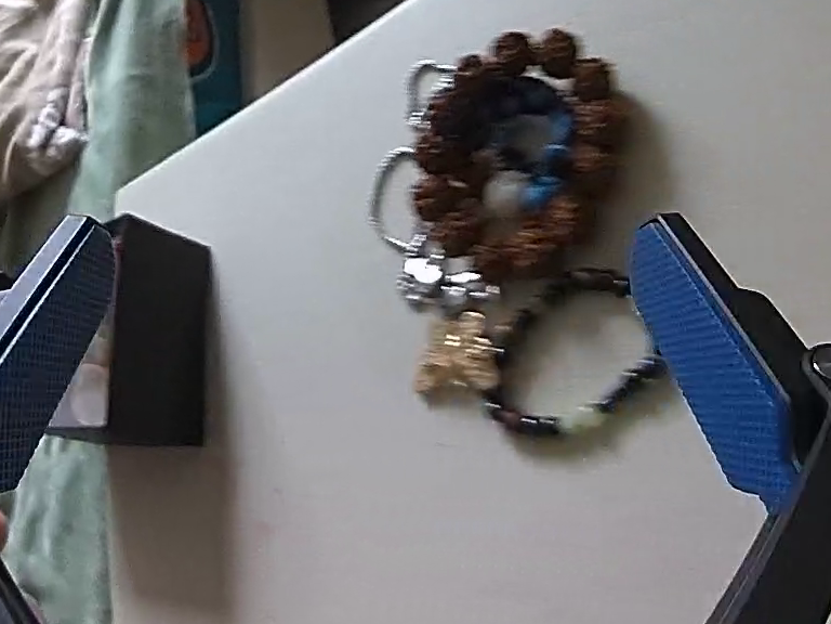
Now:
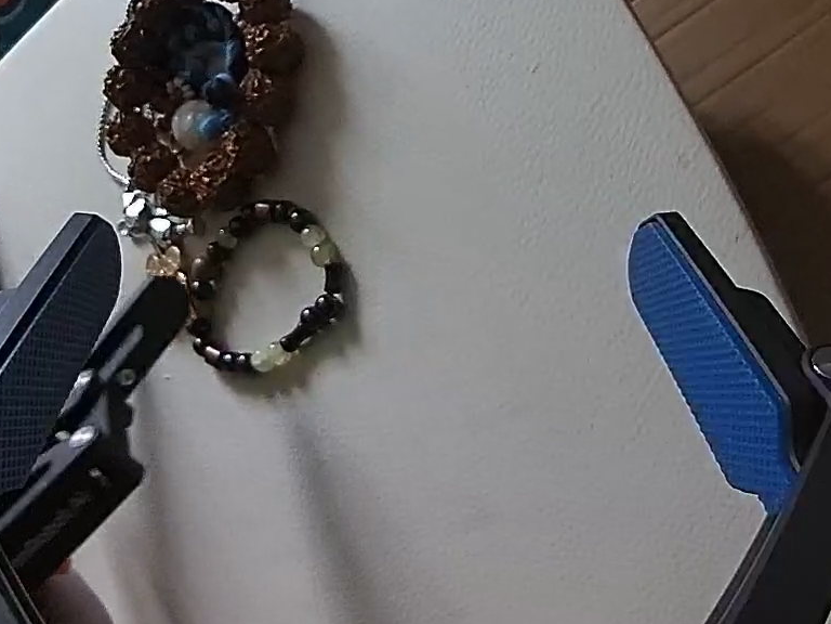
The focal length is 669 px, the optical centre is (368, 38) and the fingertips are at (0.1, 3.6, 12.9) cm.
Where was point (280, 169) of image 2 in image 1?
[597, 240]
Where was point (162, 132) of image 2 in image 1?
[472, 200]
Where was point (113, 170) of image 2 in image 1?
[388, 235]
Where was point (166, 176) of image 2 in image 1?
[479, 242]
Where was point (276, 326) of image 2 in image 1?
[585, 390]
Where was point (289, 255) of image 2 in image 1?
[606, 322]
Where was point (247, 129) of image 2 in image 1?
[581, 199]
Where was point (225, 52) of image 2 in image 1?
[553, 126]
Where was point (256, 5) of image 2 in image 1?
[589, 83]
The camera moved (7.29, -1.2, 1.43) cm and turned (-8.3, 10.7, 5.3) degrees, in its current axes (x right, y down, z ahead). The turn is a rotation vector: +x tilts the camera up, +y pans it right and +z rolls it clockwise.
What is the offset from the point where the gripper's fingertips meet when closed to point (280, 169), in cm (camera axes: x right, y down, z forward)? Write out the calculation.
In image 1: (597, 240)
Lens distortion: too large to triangulate
Depth by eye ~ 22.2 cm
Right of the camera = (x - centre x) * depth / focal length = (280 - 368) * 22.2 / 669 = -2.9 cm
Down from the camera = (y - centre y) * depth / focal length = (169 - 38) * 22.2 / 669 = 4.3 cm
From the fingertips = (right, down, depth) - fingertips = (-2.9, 4.3, 22.2) - (0.1, 3.6, 12.9) = (-3.0, 0.7, 9.3) cm
Would the fingertips close on that exact spot? no
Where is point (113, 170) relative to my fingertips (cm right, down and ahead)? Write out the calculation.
In image 1: (388, 235)
Lens distortion: too large to triangulate
Depth by eye ~ 27.2 cm
Right of the camera ~ -11.1 cm
Down from the camera ~ 5.7 cm
From the fingertips = (right, down, depth) - fingertips = (-11.1, 5.7, 27.2) - (0.1, 3.6, 12.9) = (-11.2, 2.1, 14.3) cm
Would the fingertips close on that exact spot? no
